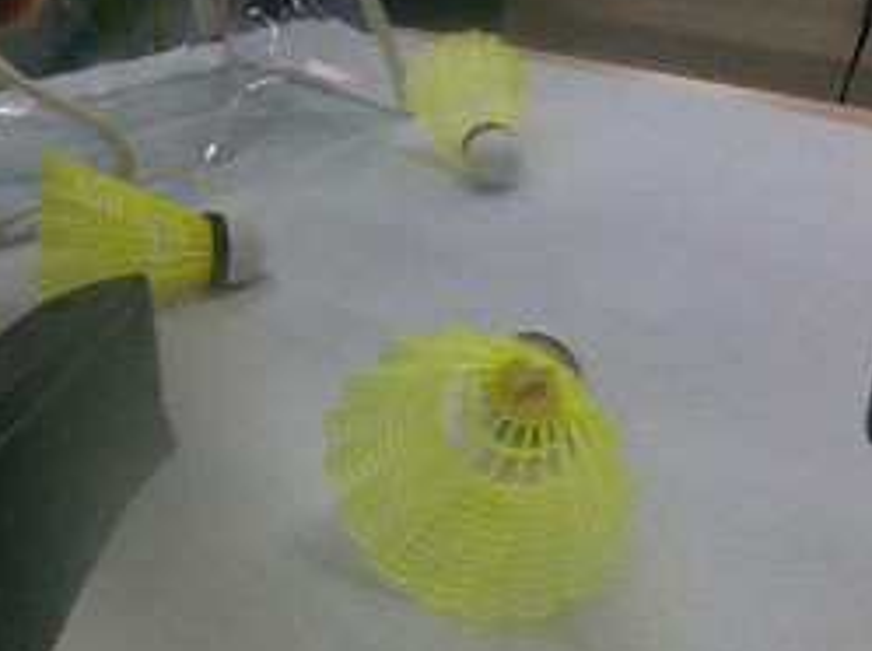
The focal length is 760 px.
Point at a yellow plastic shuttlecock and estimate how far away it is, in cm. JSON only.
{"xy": [481, 484], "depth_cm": 18.6}
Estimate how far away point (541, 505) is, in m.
0.178
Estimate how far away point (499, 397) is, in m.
0.199
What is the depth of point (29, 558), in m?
0.060
